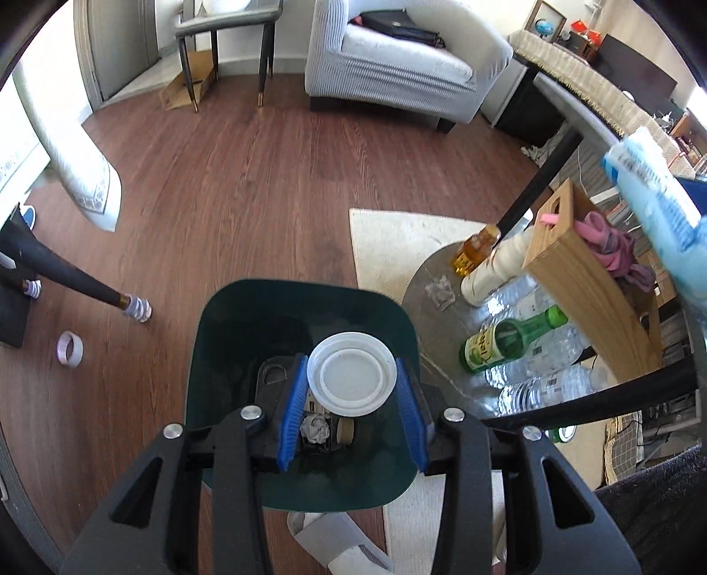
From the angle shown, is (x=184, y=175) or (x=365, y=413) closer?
(x=365, y=413)

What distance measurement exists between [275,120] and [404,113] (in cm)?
58.1

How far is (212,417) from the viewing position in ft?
0.825

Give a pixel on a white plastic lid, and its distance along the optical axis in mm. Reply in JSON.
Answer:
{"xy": [351, 374], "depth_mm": 123}

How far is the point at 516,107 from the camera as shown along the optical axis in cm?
103.8

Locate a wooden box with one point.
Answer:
[588, 274]

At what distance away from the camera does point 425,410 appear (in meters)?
0.081

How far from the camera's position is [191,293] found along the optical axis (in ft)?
1.722

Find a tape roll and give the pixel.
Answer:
(71, 350)

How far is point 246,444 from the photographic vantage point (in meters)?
0.062

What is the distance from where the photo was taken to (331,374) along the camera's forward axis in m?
0.122

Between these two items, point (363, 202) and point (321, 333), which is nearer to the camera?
point (321, 333)

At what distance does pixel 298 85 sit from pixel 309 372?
1.402 m

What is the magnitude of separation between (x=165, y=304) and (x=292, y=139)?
655mm

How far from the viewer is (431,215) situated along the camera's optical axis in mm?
747

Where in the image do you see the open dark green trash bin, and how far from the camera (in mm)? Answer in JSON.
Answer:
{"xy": [221, 350], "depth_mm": 291}

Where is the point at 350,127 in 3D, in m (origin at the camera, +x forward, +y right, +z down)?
(0.886, -0.002, -0.623)

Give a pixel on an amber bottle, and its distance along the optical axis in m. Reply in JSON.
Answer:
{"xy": [475, 250], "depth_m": 0.437}

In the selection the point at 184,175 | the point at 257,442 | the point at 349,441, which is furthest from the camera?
the point at 184,175

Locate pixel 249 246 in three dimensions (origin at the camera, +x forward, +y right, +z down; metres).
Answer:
(0.599, -0.237, -0.109)

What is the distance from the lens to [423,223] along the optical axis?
72.1cm

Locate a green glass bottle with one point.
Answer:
[513, 341]

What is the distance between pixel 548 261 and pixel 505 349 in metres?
0.151
